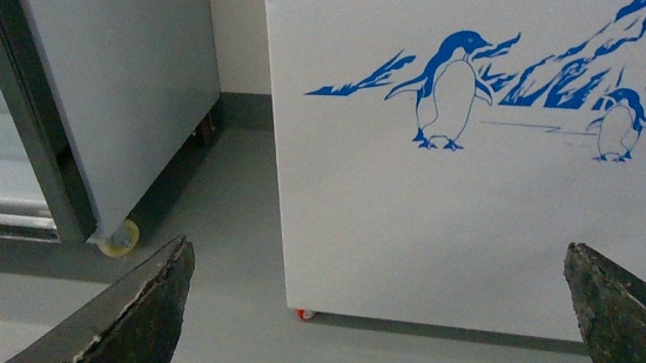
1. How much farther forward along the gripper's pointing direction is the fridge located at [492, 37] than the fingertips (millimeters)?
331 millimeters
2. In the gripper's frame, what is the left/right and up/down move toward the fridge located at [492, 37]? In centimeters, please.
12.9 centimeters to the right / 4.3 centimeters down
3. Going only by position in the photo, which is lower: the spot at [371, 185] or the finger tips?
the finger tips
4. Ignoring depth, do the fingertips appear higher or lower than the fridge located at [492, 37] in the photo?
lower
